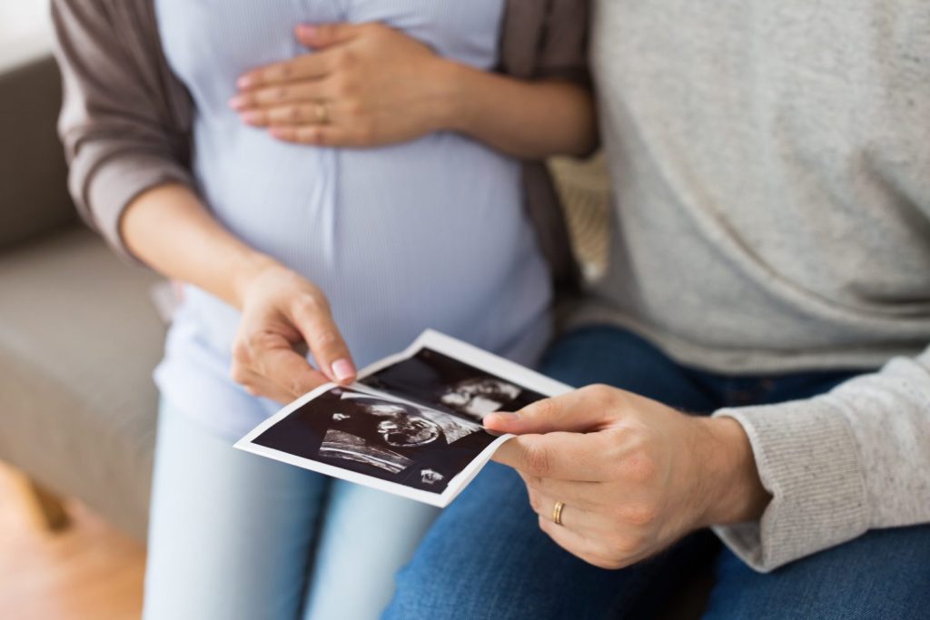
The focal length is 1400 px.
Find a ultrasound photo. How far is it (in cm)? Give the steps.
Pixel: (403, 420)
Edge pixels: (236, 446), (566, 387)
Size in pixels = √((566 − 236)² + (446 − 387)²) = 335 px
True size ≈ 15.5 cm
Distance = focal length × true size ÷ size in pixels = 1400 × 15.5 ÷ 335 = 64.8 cm
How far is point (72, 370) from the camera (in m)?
0.907
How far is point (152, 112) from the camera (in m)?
0.812
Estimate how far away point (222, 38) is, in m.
0.765
